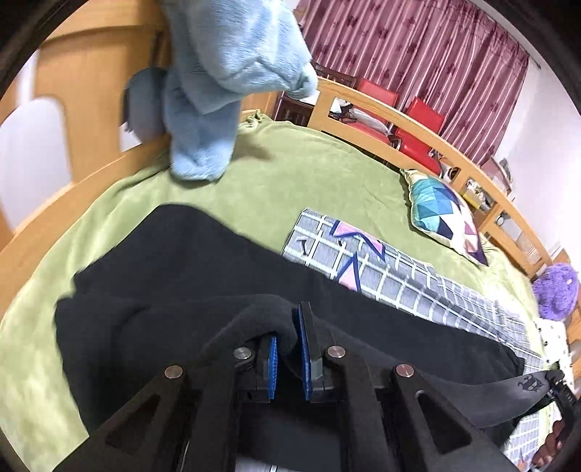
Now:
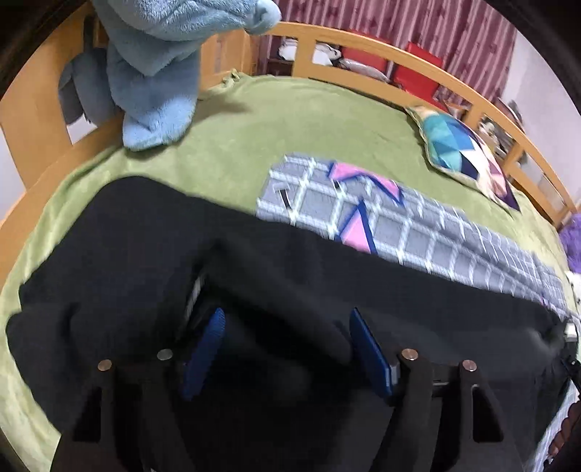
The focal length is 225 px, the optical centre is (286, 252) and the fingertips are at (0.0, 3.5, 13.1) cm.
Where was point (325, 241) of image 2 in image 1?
[328, 280]
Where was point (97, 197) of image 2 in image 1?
[156, 215]
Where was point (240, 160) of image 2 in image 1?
[267, 205]
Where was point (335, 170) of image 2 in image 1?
[337, 227]
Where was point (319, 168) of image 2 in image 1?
[326, 224]
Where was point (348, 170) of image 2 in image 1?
[347, 228]
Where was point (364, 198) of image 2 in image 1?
[357, 252]
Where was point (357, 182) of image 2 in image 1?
[353, 238]
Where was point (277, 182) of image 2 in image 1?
[300, 235]
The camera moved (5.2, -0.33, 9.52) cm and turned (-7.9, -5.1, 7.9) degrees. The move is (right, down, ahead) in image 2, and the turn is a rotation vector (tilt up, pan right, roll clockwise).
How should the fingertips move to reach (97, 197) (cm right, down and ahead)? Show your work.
Match in image 1: (156, 215)
Lens distortion: too large to triangulate
Estimated depth ≈ 18.8 cm
Right of the camera ≈ -22.1 cm
Down from the camera ≈ -6.5 cm
From the fingertips = (right, down, depth) - fingertips = (-22.1, -6.5, 18.8) - (0.0, 3.5, 13.1) = (-22.1, -10.0, 5.7) cm
Between the fingers? no
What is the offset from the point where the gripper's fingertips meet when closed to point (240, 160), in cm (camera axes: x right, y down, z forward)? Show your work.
Match in image 1: (267, 205)
Lens distortion: too large to triangulate
Estimated depth ≈ 29.2 cm
Right of the camera ≈ -6.4 cm
Down from the camera ≈ -12.9 cm
From the fingertips = (right, down, depth) - fingertips = (-6.4, -12.9, 29.2) - (0.0, 3.5, 13.1) = (-6.4, -16.4, 16.1) cm
Between the fingers? no
